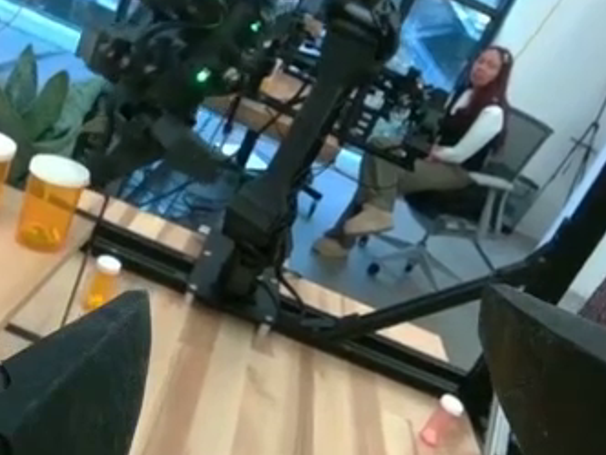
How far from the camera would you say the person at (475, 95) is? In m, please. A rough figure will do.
3.41 m.
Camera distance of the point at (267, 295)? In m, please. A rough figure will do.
0.82 m.
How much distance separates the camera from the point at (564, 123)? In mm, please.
4710 mm.
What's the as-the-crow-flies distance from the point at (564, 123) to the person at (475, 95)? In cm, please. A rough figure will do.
167 cm.
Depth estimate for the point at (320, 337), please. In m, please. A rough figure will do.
0.81 m.
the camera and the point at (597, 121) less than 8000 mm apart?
Yes.
